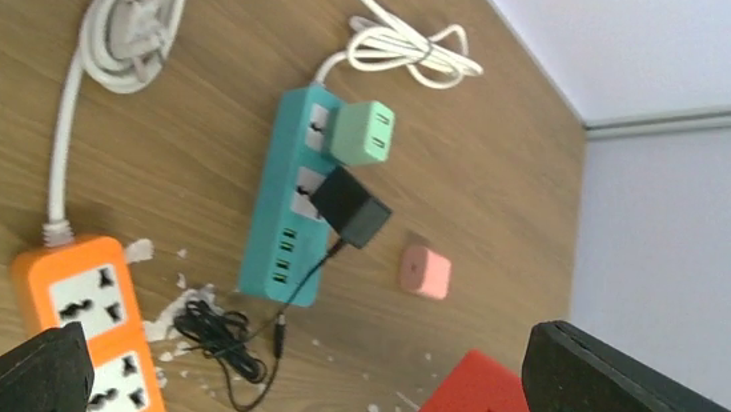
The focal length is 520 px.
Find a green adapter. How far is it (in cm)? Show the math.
Location: (362, 130)
Opposite edges: (330, 134), (392, 134)
Size in the image = 392 - 330 = 62 px
Real size: about 4.4 cm
Depth = focal length * real size / size in the image = 520 * 4.4 / 62 = 36.9 cm
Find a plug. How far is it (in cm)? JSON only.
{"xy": [353, 211], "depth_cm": 33.8}
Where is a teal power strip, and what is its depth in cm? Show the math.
Location: (288, 236)
Opposite edges: (274, 299), (323, 88)
Size in the image = sqrt((323 - 274)^2 + (299 - 88)^2) = 217 px
Real size: about 15.6 cm
Depth = focal length * real size / size in the image = 520 * 15.6 / 217 = 37.4 cm
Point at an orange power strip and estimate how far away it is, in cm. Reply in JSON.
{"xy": [79, 283], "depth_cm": 26.3}
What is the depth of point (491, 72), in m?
0.649
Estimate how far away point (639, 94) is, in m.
0.790
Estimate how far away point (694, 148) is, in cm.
79.1
